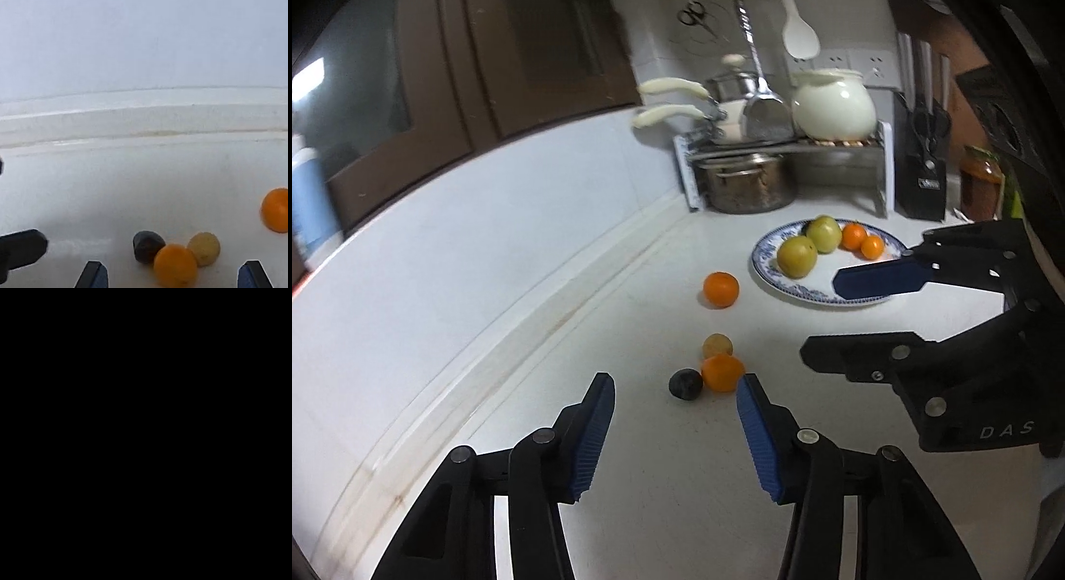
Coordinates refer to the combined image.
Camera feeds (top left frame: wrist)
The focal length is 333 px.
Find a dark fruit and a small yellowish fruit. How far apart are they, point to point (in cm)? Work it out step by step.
Dark fruit: at (148, 246), depth ≈ 25.2 cm
Small yellowish fruit: at (204, 247), depth ≈ 25.1 cm
Gap across the image ≈ 4.3 cm
Depth gap = 25.2 - 25.1 = 0.1 cm
Distance = √(gap across the image² + depth gap²) = √(4.3² + 0.1²) = 4.3 cm
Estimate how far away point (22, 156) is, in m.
0.404
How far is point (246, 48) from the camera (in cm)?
40.9
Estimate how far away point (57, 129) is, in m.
0.423
